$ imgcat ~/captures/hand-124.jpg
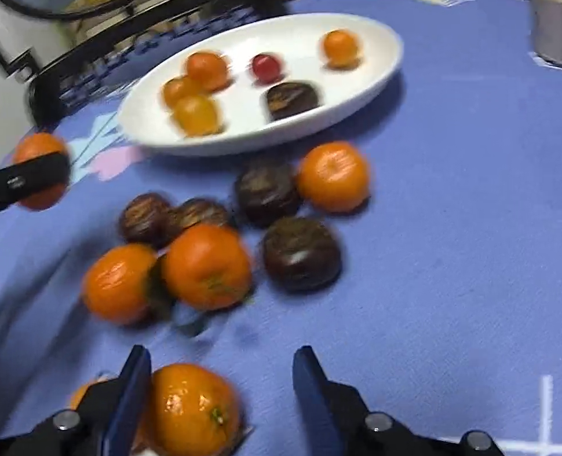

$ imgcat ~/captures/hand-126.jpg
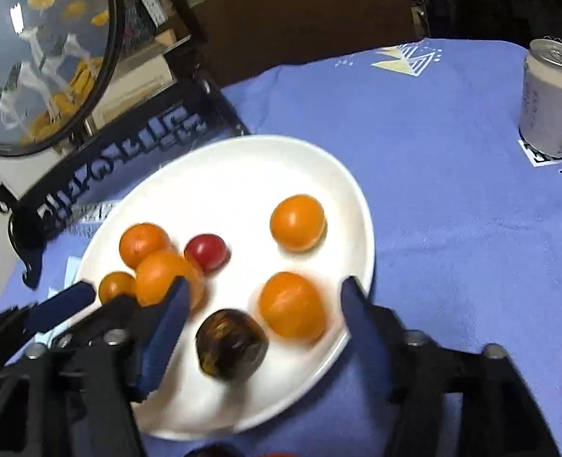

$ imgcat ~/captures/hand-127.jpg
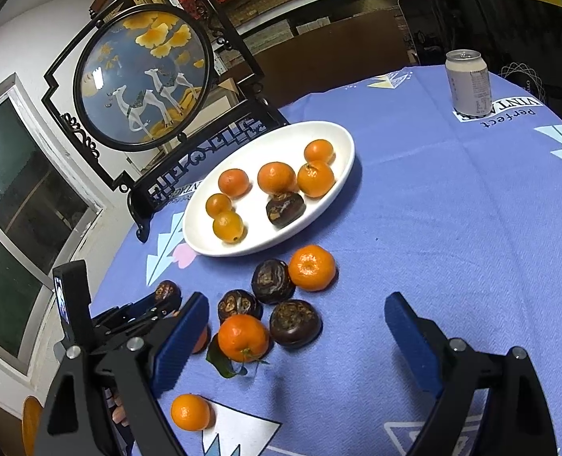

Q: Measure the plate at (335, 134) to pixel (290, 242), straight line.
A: Around 16.3 cm, point to point.
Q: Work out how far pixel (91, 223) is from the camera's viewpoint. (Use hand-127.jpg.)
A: Depth: 110.6 cm.
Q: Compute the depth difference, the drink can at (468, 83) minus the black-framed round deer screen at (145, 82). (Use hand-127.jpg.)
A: My estimate is -15.0 cm.
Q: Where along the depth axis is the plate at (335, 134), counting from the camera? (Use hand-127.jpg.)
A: The camera is 30.5 cm from the plate at (335, 134).
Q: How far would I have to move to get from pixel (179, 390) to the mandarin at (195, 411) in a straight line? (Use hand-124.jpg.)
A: About 0.9 cm apart.
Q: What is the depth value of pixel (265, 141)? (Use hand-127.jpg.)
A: Around 40.1 cm.
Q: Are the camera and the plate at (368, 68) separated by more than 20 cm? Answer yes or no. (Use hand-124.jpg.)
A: Yes.
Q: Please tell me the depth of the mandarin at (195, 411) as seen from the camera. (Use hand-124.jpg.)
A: About 10.4 cm from the camera.
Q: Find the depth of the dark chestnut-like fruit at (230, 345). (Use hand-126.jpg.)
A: I'd say 14.8 cm.
